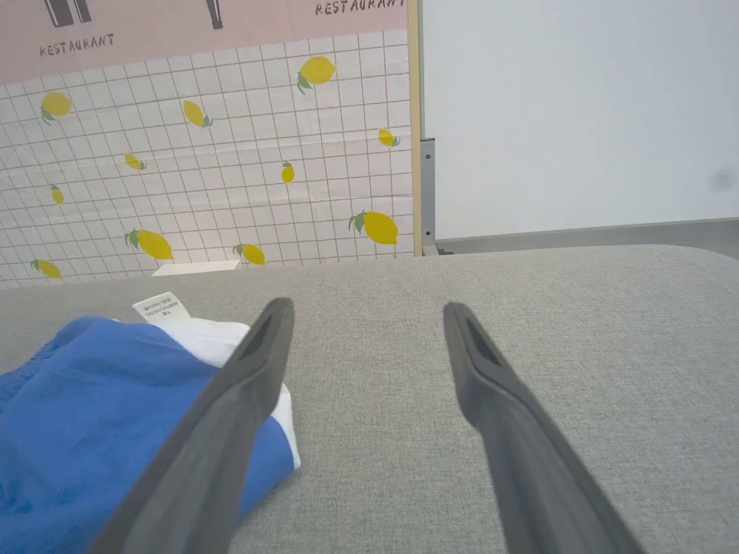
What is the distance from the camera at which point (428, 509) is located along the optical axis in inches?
7.18

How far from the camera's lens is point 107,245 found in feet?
3.173

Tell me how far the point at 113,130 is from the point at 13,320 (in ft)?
2.005

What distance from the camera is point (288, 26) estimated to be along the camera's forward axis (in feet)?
2.393

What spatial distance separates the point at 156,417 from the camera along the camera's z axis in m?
0.188

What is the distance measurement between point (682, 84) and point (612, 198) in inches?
11.98

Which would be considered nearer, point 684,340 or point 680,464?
point 680,464

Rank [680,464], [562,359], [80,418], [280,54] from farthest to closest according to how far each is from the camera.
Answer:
[280,54] > [562,359] > [680,464] > [80,418]

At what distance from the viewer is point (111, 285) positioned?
44.1cm

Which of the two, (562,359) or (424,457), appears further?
(562,359)

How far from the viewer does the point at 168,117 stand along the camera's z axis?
2.657ft

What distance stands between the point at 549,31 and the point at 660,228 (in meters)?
0.656

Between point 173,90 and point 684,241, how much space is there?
1.403m

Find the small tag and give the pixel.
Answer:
[161,306]

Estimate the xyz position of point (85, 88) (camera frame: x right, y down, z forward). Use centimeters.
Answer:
(-61.1, -40.9, 77.8)

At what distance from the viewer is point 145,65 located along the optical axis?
75.8 cm

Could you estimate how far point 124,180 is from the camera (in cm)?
87.8

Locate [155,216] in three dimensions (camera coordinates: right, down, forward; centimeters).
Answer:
(-53.2, -15.1, 92.5)
